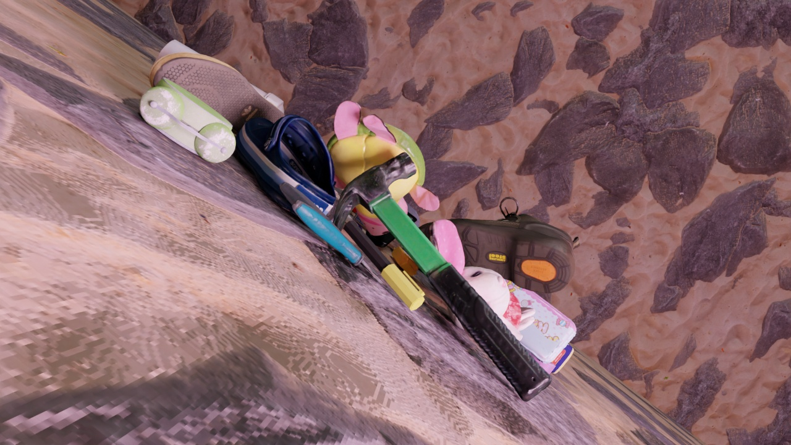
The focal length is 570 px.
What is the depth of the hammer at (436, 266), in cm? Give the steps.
Opposite edges: (376, 165), (527, 401)
Physical size parallel to the image plane ≈ 30.0 cm
Apparent size = √((527 − 376)² + (401 − 165)²) = 280 px
Depth = focal length × physical size ÷ apparent size = 570 × 30.0 ÷ 280 = 61.1 cm
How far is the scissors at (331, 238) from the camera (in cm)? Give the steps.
Opposite edges: (281, 183), (381, 284)
Physical size parallel to the image plane ≈ 14.1 cm
Apparent size = √((381 − 281)² + (284 − 183)²) = 142 px
Depth = focal length × physical size ÷ apparent size = 570 × 14.1 ÷ 142 = 56.6 cm
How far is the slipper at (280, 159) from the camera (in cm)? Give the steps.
Opposite edges: (257, 117), (326, 214)
Physical size parallel to the image plane ≈ 14.8 cm
Apparent size = √((326 − 257)² + (214 − 117)²) = 119 px
Depth = focal length × physical size ÷ apparent size = 570 × 14.8 ÷ 119 = 70.9 cm
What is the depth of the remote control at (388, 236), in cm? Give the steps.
Opposite edges: (371, 241), (416, 214)
Physical size parallel to the image plane ≈ 8.6 cm
Apparent size = √((416 − 371)² + (241 − 214)²) = 52 px
Depth = focal length × physical size ÷ apparent size = 570 × 8.6 ÷ 52 = 94.3 cm
